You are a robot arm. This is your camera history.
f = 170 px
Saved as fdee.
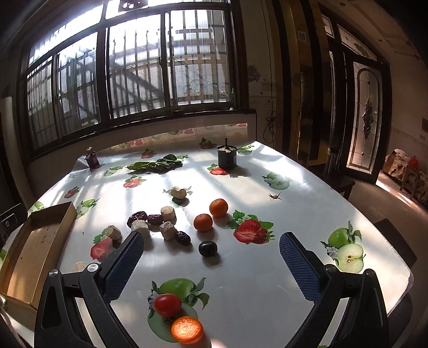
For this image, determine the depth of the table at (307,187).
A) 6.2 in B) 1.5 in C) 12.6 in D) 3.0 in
C
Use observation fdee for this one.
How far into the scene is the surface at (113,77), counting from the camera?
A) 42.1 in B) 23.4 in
A
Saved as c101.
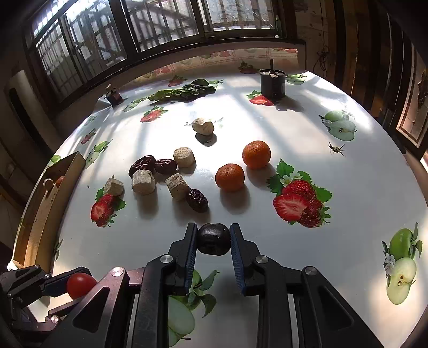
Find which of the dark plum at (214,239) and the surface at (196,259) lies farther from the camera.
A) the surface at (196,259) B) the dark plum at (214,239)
A
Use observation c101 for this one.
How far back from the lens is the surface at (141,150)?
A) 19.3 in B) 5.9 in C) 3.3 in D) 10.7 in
D
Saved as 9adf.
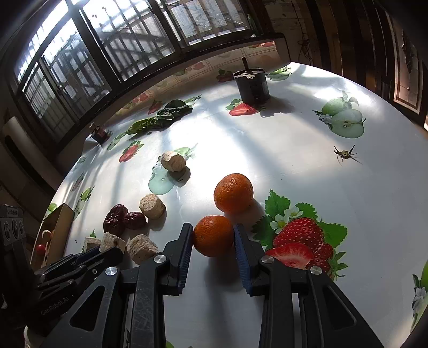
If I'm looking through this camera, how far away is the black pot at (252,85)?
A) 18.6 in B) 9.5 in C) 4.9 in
B
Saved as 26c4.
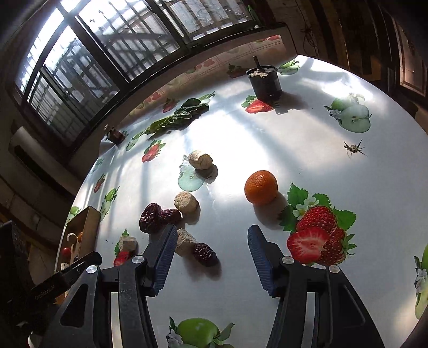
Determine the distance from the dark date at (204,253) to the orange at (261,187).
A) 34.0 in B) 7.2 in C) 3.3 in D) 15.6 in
C
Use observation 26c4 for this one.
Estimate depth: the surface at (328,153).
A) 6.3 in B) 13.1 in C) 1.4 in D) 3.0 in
A
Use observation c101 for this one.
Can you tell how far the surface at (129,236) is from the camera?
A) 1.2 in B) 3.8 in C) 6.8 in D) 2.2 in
C
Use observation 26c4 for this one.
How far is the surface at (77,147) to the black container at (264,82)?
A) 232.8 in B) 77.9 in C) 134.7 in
B
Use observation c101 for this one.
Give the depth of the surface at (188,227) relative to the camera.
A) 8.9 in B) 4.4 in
B
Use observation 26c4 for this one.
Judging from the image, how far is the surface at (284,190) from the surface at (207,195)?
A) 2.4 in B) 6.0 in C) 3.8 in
C
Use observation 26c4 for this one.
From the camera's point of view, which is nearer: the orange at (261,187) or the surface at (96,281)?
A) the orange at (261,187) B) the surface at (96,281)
B
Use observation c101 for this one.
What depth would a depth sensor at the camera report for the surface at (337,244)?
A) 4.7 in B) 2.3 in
A
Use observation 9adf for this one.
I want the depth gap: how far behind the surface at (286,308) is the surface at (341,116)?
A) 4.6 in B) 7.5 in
A
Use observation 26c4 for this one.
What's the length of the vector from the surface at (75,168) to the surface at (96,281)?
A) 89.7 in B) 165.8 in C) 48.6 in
A
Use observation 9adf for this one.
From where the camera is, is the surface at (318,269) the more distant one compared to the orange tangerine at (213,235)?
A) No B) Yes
A
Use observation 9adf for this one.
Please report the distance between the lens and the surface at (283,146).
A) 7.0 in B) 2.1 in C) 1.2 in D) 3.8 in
A
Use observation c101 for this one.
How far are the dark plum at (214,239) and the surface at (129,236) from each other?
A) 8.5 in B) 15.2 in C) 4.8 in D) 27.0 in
C
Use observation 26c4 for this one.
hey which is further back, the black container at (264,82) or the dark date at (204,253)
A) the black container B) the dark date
A
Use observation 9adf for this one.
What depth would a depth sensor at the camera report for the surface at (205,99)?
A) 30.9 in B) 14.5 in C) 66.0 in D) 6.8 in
B
